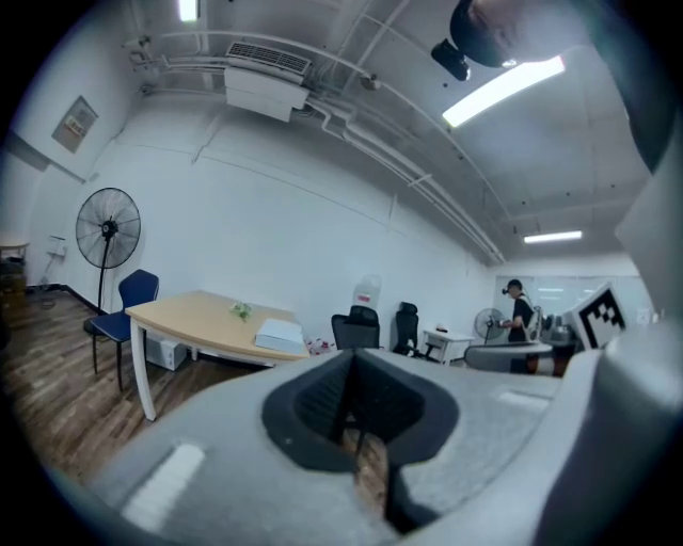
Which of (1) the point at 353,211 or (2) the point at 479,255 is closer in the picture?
(1) the point at 353,211

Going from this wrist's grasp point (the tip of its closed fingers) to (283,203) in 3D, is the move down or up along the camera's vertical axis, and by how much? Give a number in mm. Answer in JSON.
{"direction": "up", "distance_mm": 773}

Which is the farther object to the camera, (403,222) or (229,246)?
(403,222)

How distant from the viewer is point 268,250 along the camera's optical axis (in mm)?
1514

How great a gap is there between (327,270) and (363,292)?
1.556ft

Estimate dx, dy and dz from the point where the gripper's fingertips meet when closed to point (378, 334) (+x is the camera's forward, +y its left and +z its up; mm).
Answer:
(1280, -270, -530)

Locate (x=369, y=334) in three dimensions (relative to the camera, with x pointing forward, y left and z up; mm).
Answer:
(1337, -192, -559)

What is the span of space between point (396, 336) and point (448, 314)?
143.8cm

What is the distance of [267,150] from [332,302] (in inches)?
75.62

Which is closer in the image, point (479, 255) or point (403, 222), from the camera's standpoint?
point (403, 222)

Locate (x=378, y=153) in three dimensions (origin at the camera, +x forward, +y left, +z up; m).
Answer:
(1.571, -0.347, 1.335)

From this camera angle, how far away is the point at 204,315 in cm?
76.2

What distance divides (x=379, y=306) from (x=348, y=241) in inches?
36.96

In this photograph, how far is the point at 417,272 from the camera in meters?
2.402

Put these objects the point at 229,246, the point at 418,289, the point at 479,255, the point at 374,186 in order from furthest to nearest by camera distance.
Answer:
the point at 479,255 > the point at 418,289 > the point at 374,186 > the point at 229,246

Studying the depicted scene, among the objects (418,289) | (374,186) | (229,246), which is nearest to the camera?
(229,246)

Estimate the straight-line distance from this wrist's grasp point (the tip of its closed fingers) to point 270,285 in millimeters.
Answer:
1614

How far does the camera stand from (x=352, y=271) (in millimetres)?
1913

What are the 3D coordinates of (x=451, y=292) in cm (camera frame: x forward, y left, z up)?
(285.1, -206.6, -44.6)

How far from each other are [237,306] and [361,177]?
2.065 meters

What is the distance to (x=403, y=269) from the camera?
89.37 inches

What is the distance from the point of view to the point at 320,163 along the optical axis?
1759 mm

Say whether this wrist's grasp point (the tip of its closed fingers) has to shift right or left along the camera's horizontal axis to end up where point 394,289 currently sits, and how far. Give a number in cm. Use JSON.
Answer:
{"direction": "right", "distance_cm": 64.4}

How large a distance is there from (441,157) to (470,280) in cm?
273.4

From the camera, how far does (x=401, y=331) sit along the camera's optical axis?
6.609ft

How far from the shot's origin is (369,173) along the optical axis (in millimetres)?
2063

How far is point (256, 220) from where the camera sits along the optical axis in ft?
4.798
